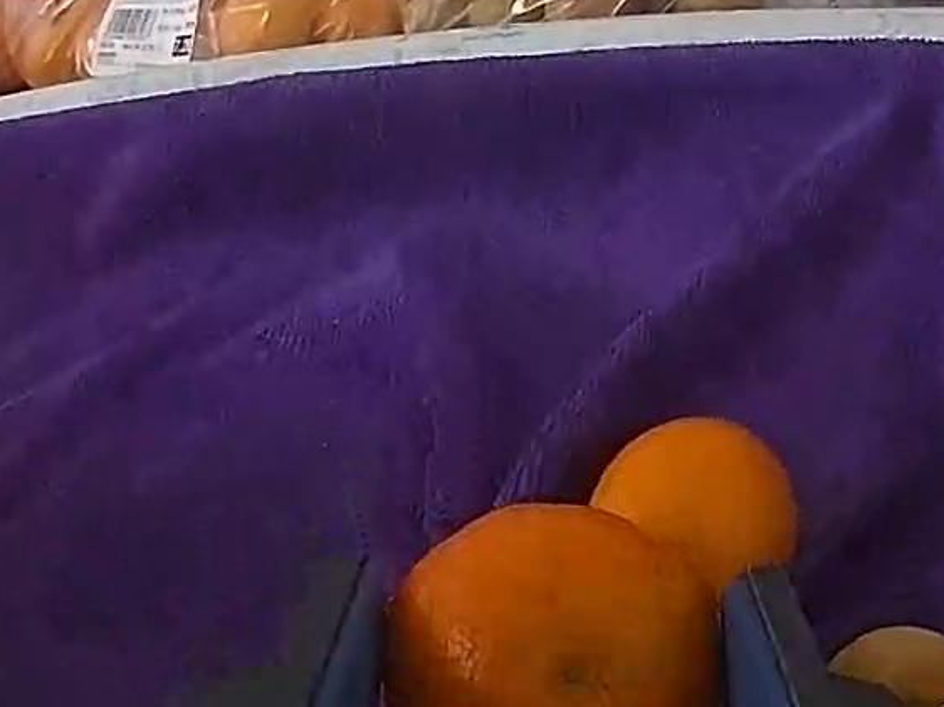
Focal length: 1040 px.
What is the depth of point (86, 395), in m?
0.219
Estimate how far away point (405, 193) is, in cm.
24.1
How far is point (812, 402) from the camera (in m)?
0.177
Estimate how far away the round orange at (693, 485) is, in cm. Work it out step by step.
Physical span ≈ 2.9 cm
Endpoints: (630, 440), (793, 556)
Apparent span = sqrt((793 - 630)^2 + (556 - 440)^2) = 200 px
Distance = focal length * physical span / apparent span = 1040 * 2.9 / 200 = 15.1 cm
